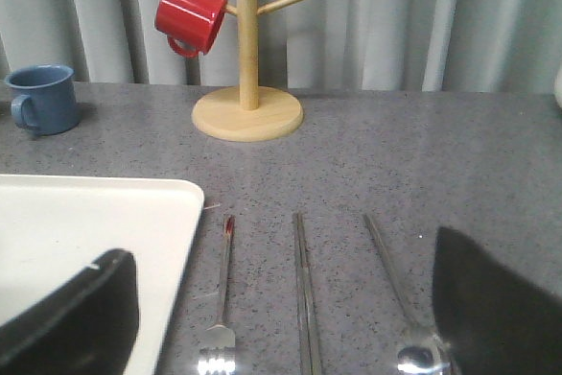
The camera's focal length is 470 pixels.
the spoon at x=423, y=362 from gripper fingertips: 25 cm
offset to the fork at x=217, y=355, gripper frame: 5 cm to the left, 17 cm down, 16 cm forward
gripper tip distance to the tray at x=42, y=225: 39 cm
